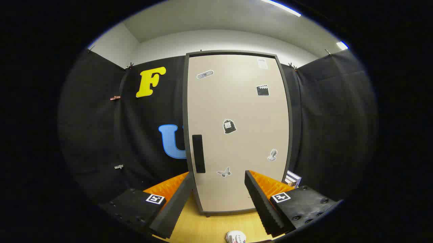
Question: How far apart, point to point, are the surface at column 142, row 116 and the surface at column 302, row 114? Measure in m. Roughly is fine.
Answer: 1.41

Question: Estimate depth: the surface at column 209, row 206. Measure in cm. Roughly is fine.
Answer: 36

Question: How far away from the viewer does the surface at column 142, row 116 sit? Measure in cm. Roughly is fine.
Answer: 71

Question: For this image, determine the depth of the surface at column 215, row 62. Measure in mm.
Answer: 327

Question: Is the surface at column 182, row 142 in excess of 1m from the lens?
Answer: No

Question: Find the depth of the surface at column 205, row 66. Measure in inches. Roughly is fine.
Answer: 13

